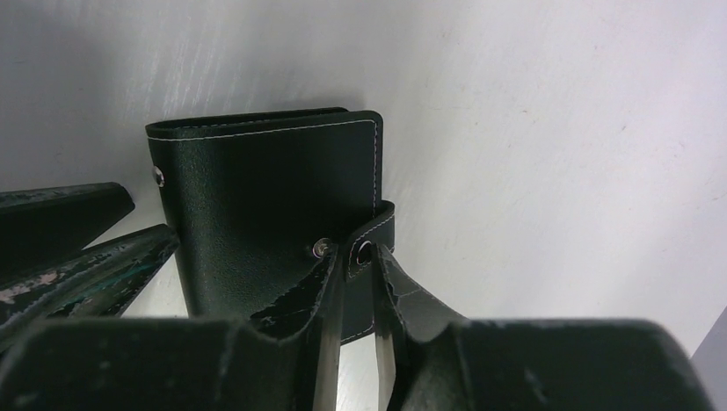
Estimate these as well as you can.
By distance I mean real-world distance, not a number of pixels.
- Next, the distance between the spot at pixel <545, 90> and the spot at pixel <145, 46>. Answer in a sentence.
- They're about 17.0 centimetres apart.
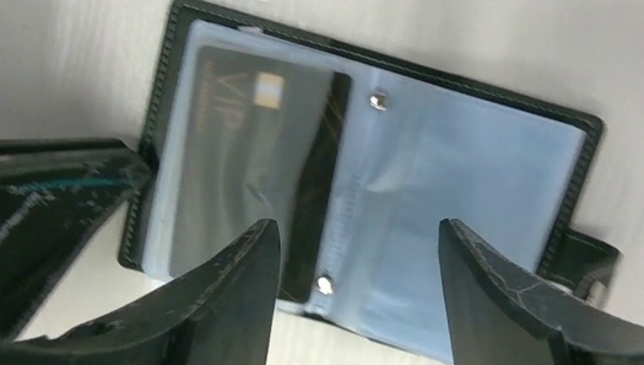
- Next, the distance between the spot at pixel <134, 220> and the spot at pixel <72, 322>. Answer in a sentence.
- They're about 5.4 centimetres apart.
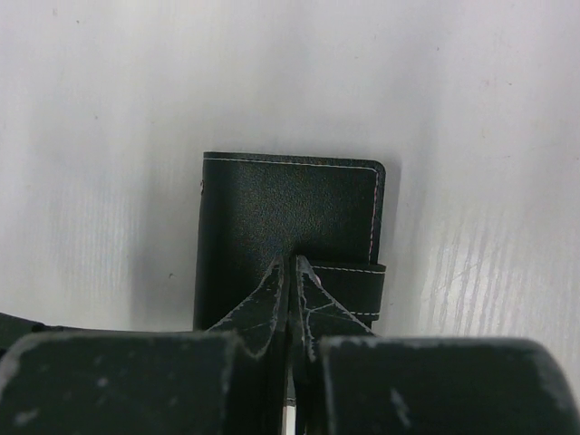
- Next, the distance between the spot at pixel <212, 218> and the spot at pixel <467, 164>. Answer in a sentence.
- They're about 10.4 centimetres apart.
